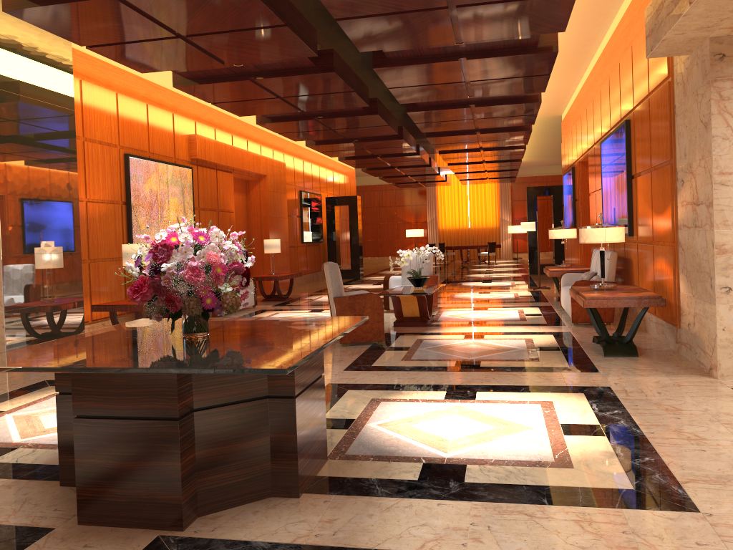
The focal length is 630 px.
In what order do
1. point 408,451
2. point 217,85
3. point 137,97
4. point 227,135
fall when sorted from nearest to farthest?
point 408,451 → point 217,85 → point 137,97 → point 227,135

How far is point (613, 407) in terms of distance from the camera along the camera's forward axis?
4.41 metres

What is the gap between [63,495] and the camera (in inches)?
126

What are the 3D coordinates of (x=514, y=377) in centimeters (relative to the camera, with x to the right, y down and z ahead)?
(127, 109, 545)

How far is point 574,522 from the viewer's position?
271 cm

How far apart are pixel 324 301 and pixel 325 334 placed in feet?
30.7

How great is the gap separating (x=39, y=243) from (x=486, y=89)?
6148 millimetres

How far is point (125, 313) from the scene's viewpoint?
9126mm

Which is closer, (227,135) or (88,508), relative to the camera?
(88,508)

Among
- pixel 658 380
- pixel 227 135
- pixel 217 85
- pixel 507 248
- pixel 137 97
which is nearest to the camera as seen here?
pixel 658 380

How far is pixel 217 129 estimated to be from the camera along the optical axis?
40.3 ft

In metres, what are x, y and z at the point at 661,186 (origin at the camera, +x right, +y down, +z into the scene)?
(3.01, -0.64, 6.46)

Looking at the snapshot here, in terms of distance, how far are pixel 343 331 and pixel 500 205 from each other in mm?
26765

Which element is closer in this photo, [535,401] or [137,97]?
[535,401]

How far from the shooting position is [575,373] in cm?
550

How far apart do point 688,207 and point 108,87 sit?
7506mm

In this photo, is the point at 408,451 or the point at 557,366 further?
the point at 557,366

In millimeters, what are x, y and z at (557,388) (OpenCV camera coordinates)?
(1509, 1094, 5000)

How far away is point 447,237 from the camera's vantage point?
2992 cm

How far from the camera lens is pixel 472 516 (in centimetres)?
280

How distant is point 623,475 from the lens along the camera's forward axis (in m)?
3.19

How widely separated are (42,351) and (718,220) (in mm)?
4870

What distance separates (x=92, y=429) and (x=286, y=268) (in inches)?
502
